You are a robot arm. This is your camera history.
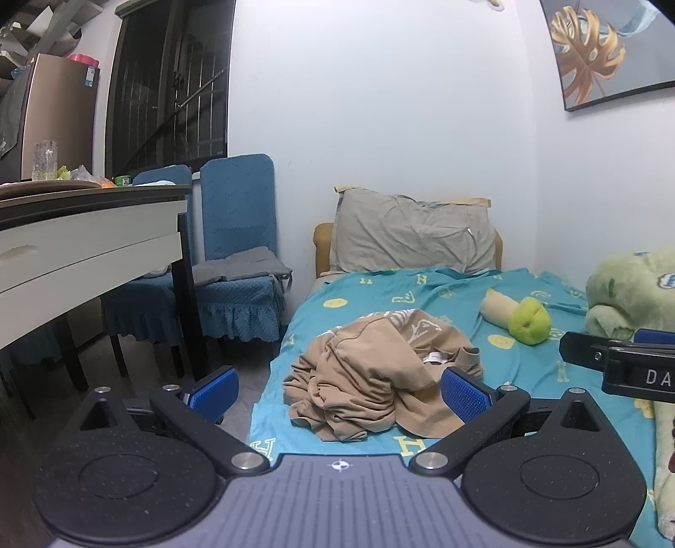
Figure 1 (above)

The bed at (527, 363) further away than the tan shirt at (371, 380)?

Yes.

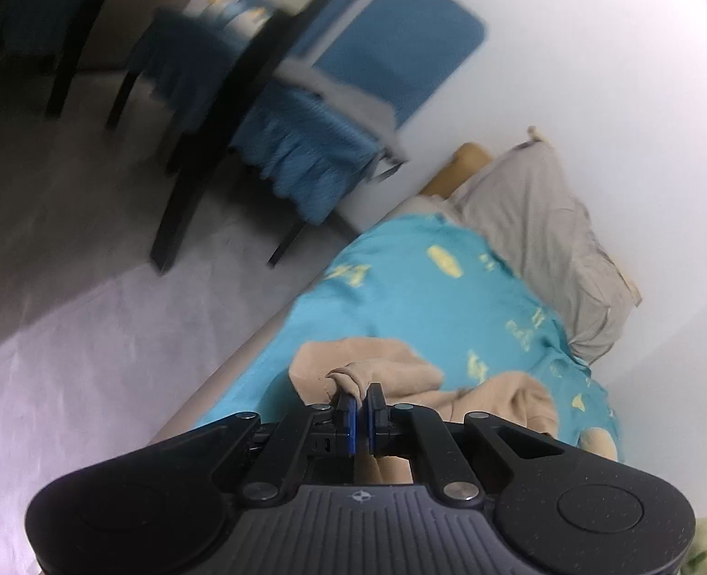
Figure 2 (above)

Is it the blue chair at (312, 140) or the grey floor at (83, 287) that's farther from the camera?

The blue chair.

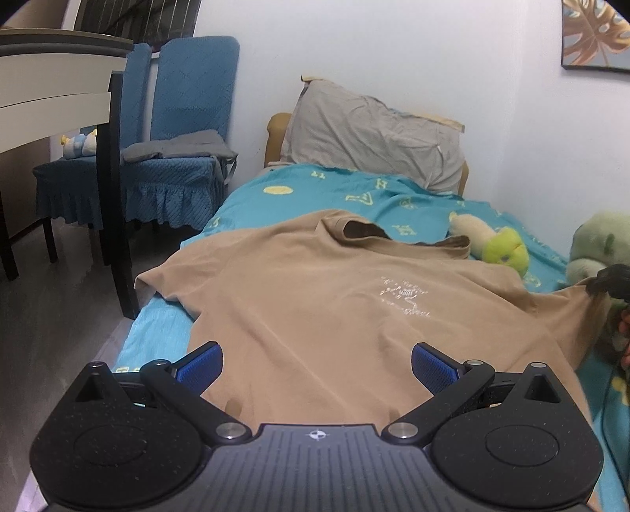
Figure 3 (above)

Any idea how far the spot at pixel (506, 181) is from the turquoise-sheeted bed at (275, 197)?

Approx. 1168 mm.

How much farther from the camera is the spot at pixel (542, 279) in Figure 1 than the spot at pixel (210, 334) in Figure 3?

854 mm.

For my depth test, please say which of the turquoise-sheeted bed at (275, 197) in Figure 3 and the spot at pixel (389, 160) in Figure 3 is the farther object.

The spot at pixel (389, 160) in Figure 3.

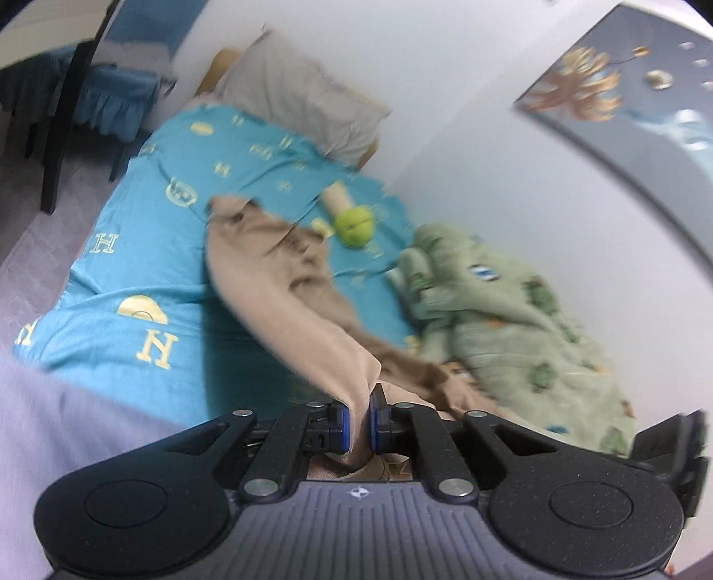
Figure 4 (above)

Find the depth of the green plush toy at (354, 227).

Approx. 864 mm.

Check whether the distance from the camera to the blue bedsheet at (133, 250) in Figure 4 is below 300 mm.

No.

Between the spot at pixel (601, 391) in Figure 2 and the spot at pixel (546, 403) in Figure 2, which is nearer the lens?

The spot at pixel (546, 403) in Figure 2.

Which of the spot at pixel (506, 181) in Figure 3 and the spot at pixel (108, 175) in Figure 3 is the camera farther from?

The spot at pixel (506, 181) in Figure 3.

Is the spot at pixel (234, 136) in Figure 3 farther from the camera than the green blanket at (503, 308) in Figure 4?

Yes.

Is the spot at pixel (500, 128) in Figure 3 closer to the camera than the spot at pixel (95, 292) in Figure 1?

No.

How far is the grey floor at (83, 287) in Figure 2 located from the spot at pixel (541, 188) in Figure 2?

Approx. 1067 mm.

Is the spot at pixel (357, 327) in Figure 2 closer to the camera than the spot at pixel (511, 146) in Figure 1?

Yes.

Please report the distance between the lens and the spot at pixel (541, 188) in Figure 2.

Approx. 770 mm.

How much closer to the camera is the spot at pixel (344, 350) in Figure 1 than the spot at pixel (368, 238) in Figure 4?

478 mm.

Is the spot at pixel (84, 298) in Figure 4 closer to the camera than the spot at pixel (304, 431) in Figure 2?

No.

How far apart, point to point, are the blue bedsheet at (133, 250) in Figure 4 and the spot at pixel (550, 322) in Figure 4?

Approx. 754 mm.

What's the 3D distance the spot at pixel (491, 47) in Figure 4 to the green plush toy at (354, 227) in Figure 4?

Approx. 1298 mm.

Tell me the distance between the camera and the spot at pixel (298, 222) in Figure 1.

Approx. 1413 mm.

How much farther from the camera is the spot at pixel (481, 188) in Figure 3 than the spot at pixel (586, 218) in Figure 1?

256 mm.

